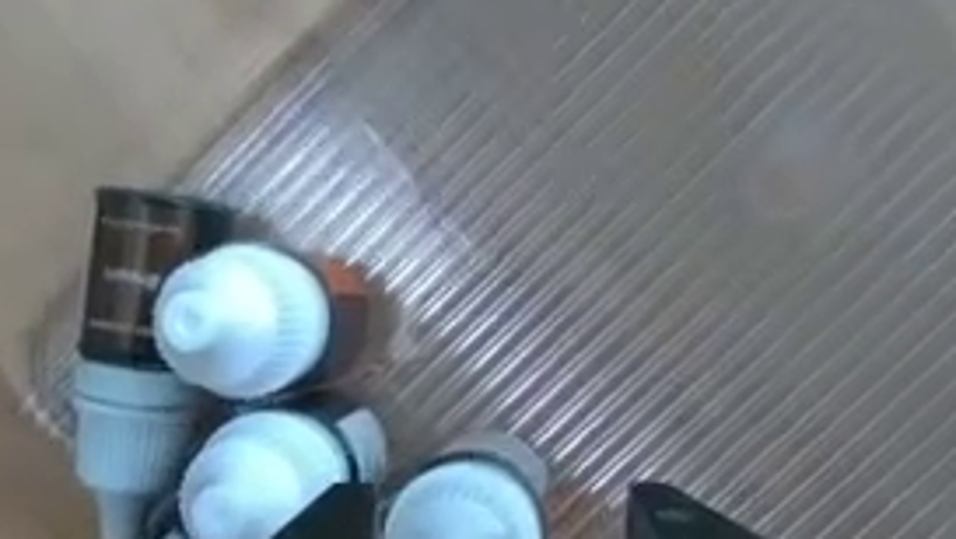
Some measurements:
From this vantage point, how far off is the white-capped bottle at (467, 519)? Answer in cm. 13.8 cm
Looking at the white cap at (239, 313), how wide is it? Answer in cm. 2.0 cm
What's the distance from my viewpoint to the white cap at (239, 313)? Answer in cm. 13.1 cm
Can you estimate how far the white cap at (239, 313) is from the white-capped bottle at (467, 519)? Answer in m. 0.037 m
